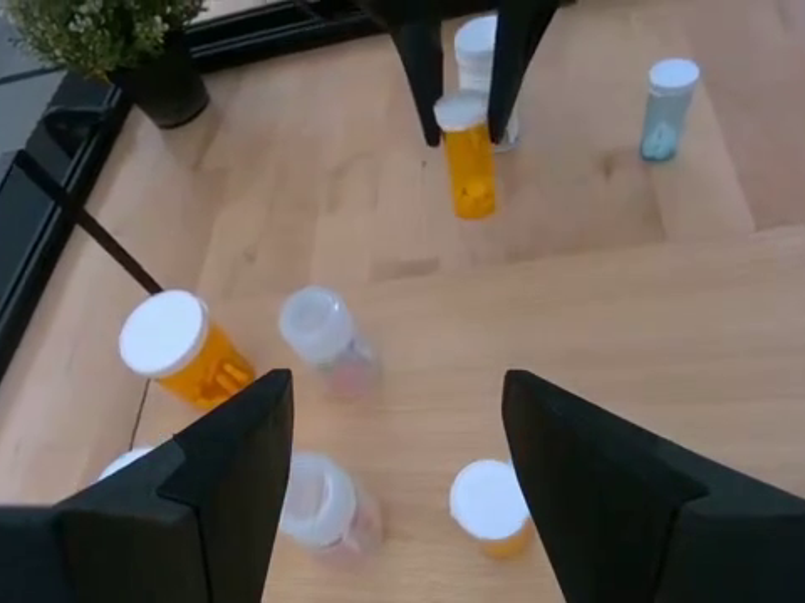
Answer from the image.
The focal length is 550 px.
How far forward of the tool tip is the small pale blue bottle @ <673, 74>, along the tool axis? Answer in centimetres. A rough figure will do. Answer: 25 centimetres
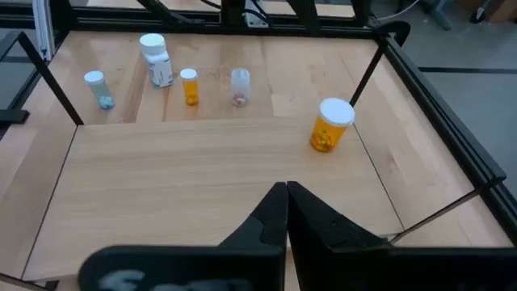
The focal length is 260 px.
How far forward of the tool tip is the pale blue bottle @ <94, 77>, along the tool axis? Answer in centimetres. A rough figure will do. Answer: 32 centimetres
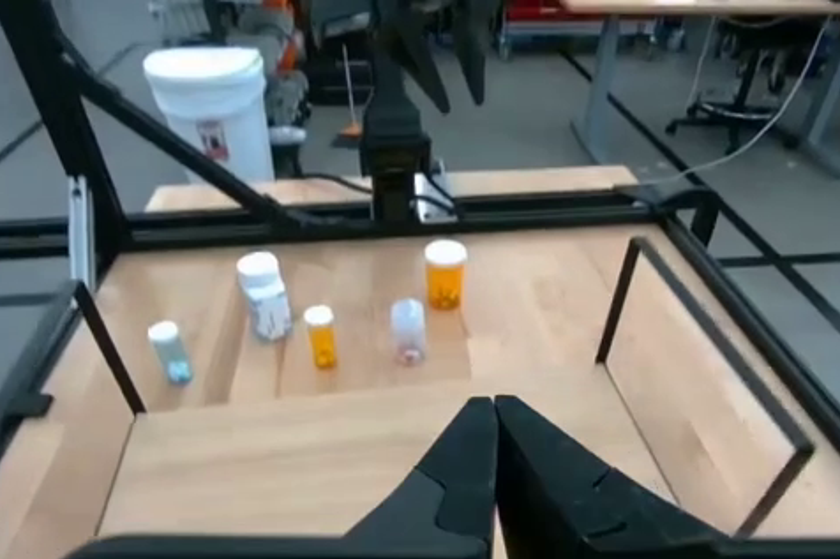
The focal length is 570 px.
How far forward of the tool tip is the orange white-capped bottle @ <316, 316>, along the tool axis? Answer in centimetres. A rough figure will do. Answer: 41 centimetres
